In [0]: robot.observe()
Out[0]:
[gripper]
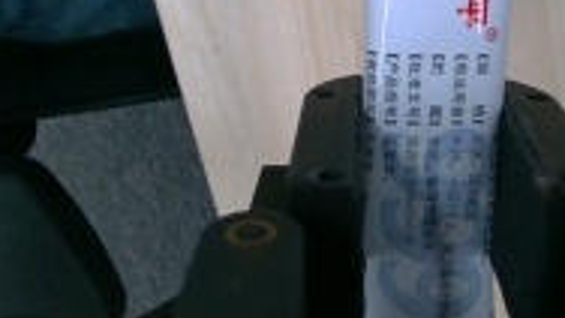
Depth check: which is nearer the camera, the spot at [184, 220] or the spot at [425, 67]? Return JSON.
{"estimate": "spot at [425, 67]"}
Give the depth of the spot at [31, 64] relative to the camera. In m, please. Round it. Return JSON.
{"estimate_m": 0.44}
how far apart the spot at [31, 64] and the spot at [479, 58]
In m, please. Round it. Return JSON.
{"estimate_m": 0.40}
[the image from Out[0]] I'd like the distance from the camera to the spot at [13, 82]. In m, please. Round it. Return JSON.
{"estimate_m": 0.44}
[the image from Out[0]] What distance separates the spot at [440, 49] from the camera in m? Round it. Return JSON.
{"estimate_m": 0.09}
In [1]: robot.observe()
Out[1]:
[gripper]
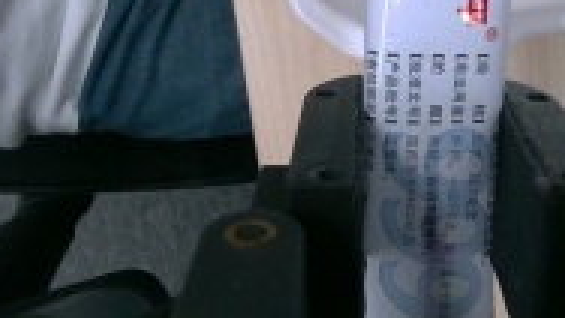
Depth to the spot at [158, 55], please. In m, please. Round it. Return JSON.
{"estimate_m": 0.37}
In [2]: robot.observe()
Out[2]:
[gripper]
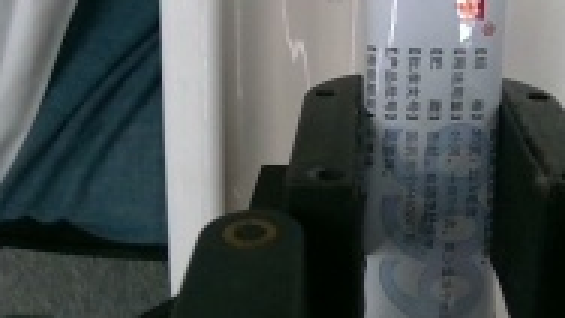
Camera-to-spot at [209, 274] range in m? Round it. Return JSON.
{"estimate_m": 0.07}
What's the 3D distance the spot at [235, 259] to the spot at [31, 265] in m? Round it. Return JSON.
{"estimate_m": 1.13}
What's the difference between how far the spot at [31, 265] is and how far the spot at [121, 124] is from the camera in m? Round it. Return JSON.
{"estimate_m": 0.82}
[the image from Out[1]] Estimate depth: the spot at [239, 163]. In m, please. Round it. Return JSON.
{"estimate_m": 0.51}
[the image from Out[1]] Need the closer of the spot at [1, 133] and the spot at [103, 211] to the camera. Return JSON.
{"estimate": "spot at [1, 133]"}
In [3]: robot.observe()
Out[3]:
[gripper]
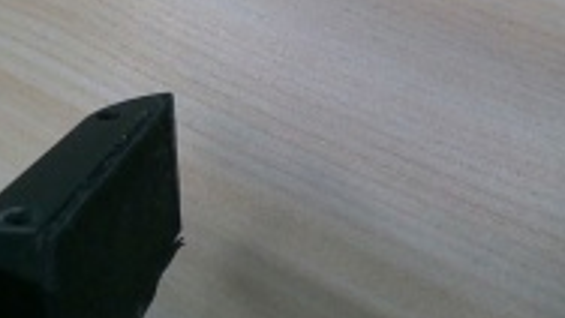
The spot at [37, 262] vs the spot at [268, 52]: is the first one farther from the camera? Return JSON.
{"estimate": false}
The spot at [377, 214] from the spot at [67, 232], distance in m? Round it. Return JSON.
{"estimate_m": 0.07}
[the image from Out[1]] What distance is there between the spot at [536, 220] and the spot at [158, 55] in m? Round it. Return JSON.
{"estimate_m": 0.31}
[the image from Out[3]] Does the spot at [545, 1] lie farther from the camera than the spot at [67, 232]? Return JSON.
{"estimate": true}
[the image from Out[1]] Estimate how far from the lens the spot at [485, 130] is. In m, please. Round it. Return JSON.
{"estimate_m": 0.09}
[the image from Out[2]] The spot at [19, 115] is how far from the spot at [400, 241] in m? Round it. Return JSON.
{"estimate_m": 0.24}
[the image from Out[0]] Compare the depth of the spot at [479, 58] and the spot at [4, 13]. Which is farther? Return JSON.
{"estimate": "spot at [4, 13]"}
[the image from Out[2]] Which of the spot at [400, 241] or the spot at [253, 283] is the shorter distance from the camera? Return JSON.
{"estimate": "spot at [253, 283]"}
